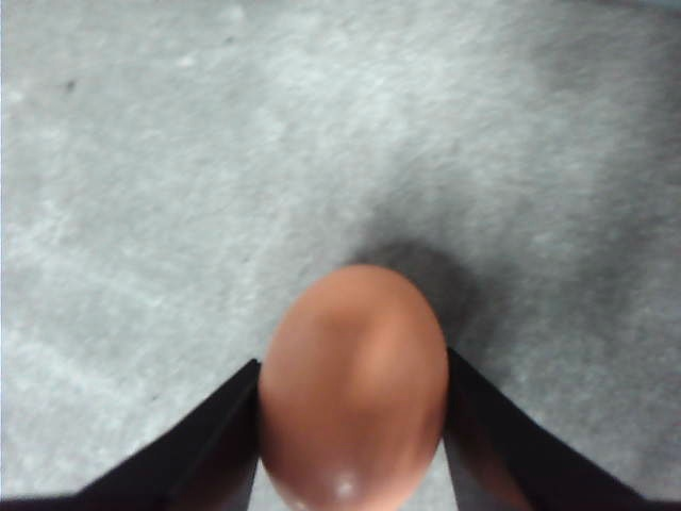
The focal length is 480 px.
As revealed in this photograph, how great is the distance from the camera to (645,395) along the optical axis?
0.380 feet

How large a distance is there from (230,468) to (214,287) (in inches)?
2.53

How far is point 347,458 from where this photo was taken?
86 millimetres

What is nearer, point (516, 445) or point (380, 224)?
point (516, 445)

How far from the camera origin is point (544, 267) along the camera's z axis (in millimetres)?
121

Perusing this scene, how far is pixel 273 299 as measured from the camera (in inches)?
5.48

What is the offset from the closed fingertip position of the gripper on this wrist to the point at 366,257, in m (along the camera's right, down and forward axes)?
(0.004, -0.029, 0.009)

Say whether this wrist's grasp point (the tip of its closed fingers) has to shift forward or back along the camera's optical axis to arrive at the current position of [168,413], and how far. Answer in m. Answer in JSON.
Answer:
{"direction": "forward", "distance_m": 0.025}

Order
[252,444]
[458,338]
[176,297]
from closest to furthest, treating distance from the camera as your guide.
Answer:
[252,444] < [458,338] < [176,297]

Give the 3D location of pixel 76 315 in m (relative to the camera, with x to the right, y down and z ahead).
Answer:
(-0.088, 0.020, 0.156)

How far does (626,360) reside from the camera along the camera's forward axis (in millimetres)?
117

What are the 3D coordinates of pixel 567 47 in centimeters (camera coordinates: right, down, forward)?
(5.4, -5.1, 12.0)

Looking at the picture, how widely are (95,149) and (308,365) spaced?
0.11 meters

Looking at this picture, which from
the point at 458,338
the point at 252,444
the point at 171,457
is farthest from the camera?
the point at 458,338

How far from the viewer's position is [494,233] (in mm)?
124

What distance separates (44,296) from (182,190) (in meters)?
0.06

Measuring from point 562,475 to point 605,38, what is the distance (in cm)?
10.2

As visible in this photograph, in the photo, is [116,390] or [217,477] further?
[116,390]

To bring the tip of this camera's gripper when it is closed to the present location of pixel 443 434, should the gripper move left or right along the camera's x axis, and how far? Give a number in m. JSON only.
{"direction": "right", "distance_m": 0.019}

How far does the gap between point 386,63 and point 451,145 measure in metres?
0.03

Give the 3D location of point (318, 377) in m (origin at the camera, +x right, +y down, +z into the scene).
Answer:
(-0.006, 0.023, 0.090)

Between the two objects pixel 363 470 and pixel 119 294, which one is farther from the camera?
pixel 119 294

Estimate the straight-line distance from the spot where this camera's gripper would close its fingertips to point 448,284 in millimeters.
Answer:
33

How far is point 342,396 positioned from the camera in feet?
0.29

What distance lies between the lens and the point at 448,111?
0.13 meters

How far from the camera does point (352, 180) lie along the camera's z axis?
0.13 m

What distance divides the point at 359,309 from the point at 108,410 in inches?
4.12
